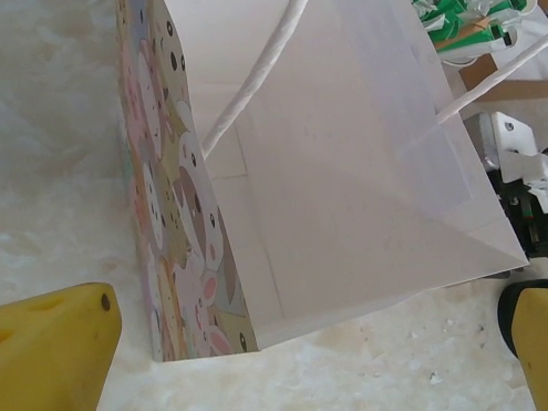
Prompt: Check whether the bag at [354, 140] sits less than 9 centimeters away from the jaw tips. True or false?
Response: False

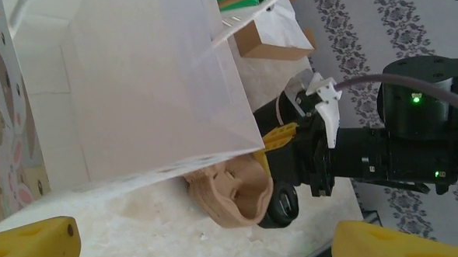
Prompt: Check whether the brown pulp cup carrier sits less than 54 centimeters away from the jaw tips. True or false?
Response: True

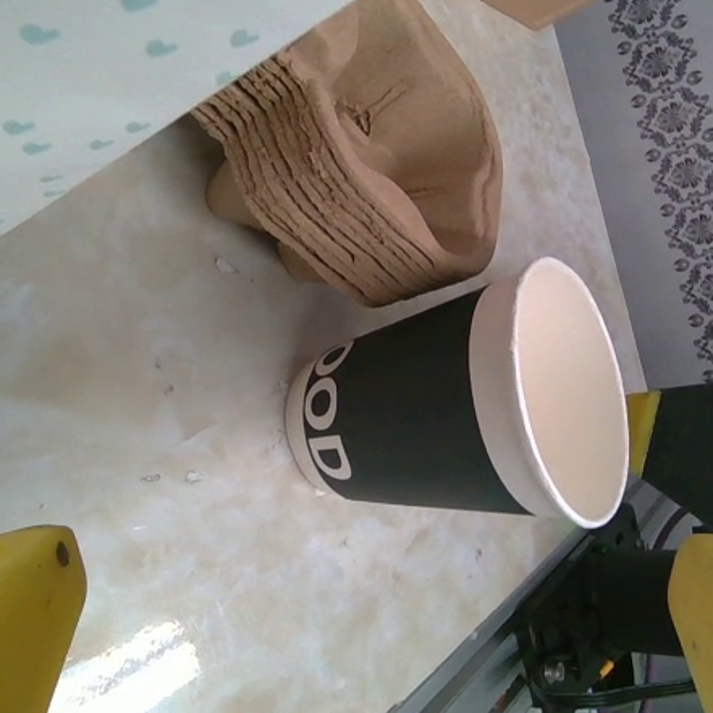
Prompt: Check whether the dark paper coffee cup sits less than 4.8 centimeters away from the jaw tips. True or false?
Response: False

